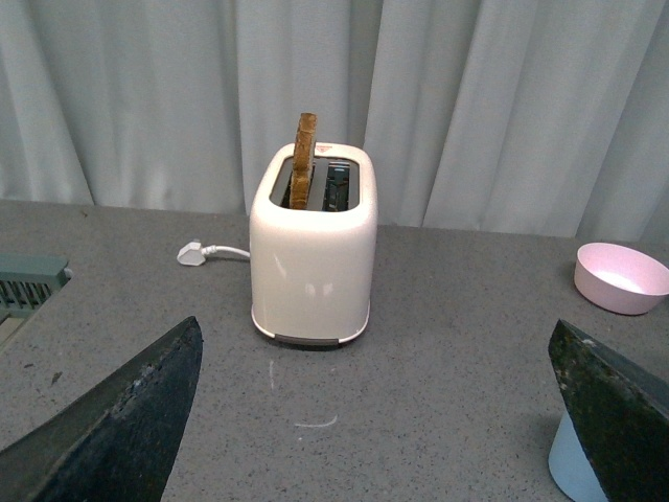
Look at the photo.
Input: In this picture, how far from the camera is the white plug near (x=190, y=252)? A rough figure will do.
Output: 0.58m.
Input: Is it the point at (x=404, y=236) or the point at (x=93, y=442) that's closer to the camera?
Output: The point at (x=93, y=442).
Input: What's the camera's distance to the point at (x=487, y=471)? A rough figure will do.
Output: 0.36m.
Input: Tell me the distance from the viewpoint to the point at (x=337, y=461). A rough figure will do.
Output: 0.36m.
Input: How far away from the viewer does the point at (x=83, y=52) sit? A rough figure will do.
Output: 0.59m.
Input: Depth ordering question: the point at (x=643, y=196) in front of the point at (x=552, y=427) relative to the camera? (Y/N)
Output: N.
